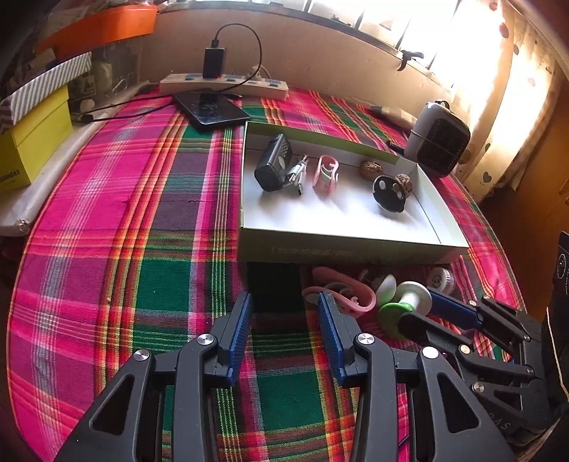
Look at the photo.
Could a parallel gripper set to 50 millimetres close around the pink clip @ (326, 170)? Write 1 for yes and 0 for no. 1
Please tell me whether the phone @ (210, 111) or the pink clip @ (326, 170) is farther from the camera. the phone
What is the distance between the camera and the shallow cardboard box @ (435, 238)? about 226 millimetres
